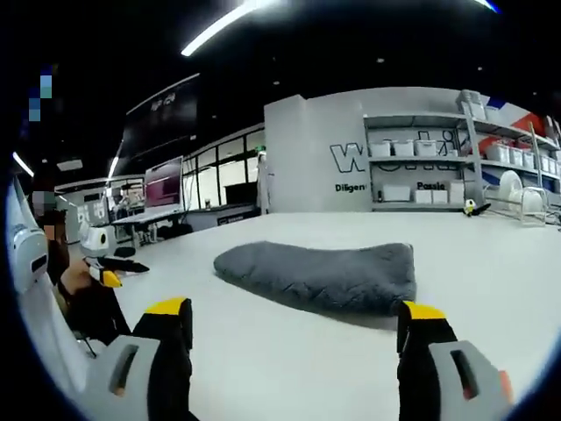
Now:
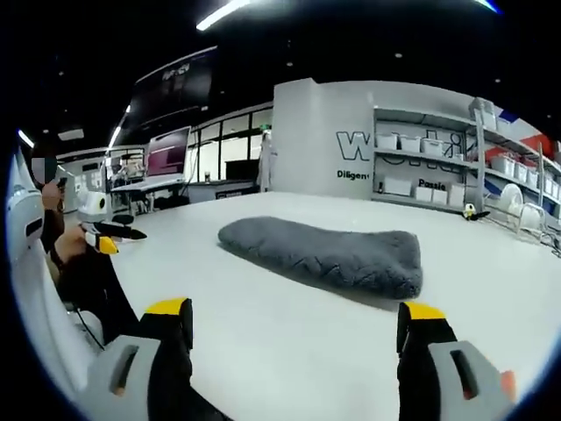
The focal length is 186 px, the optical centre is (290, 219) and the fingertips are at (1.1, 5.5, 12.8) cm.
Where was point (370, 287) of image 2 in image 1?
[359, 307]
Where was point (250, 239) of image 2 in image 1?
[242, 266]
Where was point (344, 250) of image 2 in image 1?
[335, 270]
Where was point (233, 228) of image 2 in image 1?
[227, 256]
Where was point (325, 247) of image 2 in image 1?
[317, 269]
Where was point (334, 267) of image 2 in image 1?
[322, 290]
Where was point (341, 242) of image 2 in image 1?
[333, 262]
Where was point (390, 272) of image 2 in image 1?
[378, 290]
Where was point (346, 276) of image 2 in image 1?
[335, 298]
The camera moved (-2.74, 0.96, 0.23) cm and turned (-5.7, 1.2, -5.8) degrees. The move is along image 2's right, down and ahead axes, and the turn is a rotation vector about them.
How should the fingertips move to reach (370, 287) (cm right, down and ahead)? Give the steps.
Match in image 1: (359, 307)
Lens distortion: large, but it has little effect on this depth
Corrected for the turn = (359, 307) rotated by (5.7, -1.2, 5.8) degrees = (344, 291)
Shift in x = 344 - 370 = -26 px
Pixels from centre = 344 - 290 = 54 px
Depth = (focal length * move right - pixels from centre * move ahead) / shift = (186 * (-2.74) - 54 * 0.23) / (-26) = (-509.64 - 12.42) / (-26) = -522.06 / (-26) = 20.1 cm
Right of the camera: about 9.7 cm
Down from the camera: about 8.3 cm
Offset = (right, down, depth) - fingertips = (9.7, 8.3, 20.1) - (1.1, 5.5, 12.8) = (8.6, 2.8, 7.3) cm
Between the fingers? no
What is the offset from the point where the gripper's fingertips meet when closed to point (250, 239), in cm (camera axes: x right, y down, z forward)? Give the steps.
Match in image 1: (242, 266)
Lens distortion: too large to triangulate
Depth by eye: about 31.9 cm
Right of the camera: about -7.1 cm
Down from the camera: about 3.5 cm
Offset = (right, down, depth) - fingertips = (-7.1, 3.5, 31.9) - (1.1, 5.5, 12.8) = (-8.2, -2.0, 19.1) cm
Between the fingers? no
